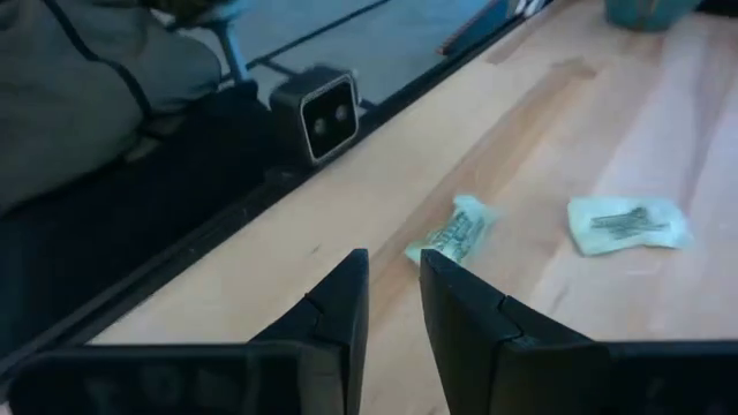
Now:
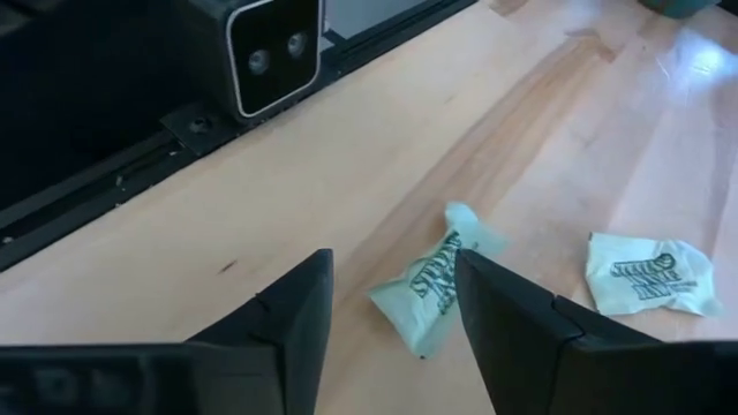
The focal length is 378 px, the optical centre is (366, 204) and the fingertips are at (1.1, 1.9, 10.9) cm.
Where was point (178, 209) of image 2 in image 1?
[279, 222]
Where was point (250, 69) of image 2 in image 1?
[315, 132]
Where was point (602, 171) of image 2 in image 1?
[585, 158]
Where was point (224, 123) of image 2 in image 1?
[303, 169]
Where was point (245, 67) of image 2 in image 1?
[312, 132]
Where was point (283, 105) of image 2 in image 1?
[338, 151]
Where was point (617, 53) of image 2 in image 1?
[598, 71]
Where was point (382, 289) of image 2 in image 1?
[415, 249]
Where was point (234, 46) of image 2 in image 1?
[305, 121]
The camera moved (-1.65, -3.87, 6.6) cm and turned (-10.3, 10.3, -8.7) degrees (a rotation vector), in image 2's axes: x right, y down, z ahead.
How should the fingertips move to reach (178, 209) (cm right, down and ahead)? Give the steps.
In image 1: (279, 222)
Lens distortion: small
Corrected for the turn = (279, 222) rotated by (10.3, -10.3, 8.7) degrees = (206, 133)
Shift in y = 133 - 209 = -76 px
Pixels from centre = 133 - 204 = -71 px
Depth = (focal length * move down - pixels from centre * move ahead) / shift = (378 * (-3.87) - (-71) * 6.6) / (-76) = (-1462.86 - (-468.6)) / (-76) = -994.26 / (-76) = 13.1 cm
Right of the camera = (x - centre x) * depth / focal length = (178 - 366) * 13.1 / 378 = -6.5 cm
Down from the camera = (y - centre y) * depth / focal length = (209 - 204) * 13.1 / 378 = 0.2 cm
From the fingertips = (right, down, depth) - fingertips = (-6.5, 0.2, 13.1) - (1.1, 1.9, 10.9) = (-7.6, -1.7, 2.2) cm
Between the fingers? no
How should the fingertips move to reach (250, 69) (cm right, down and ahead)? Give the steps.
In image 1: (315, 132)
Lens distortion: small
Corrected for the turn = (315, 132) rotated by (10.3, -10.3, 8.7) degrees = (257, 41)
Shift in y = 41 - 69 = -28 px
Pixels from centre = 41 - 204 = -163 px
Depth = (focal length * move down - pixels from centre * move ahead) / shift = (378 * (-3.87) - (-163) * 6.6) / (-28) = (-1462.86 - (-1075.8)) / (-28) = -387.06 / (-28) = 13.8 cm
Right of the camera = (x - centre x) * depth / focal length = (250 - 366) * 13.8 / 378 = -4.2 cm
Down from the camera = (y - centre y) * depth / focal length = (69 - 204) * 13.8 / 378 = -4.9 cm
From the fingertips = (right, down, depth) - fingertips = (-4.2, -4.9, 13.8) - (1.1, 1.9, 10.9) = (-5.3, -6.8, 2.9) cm
Between the fingers? no
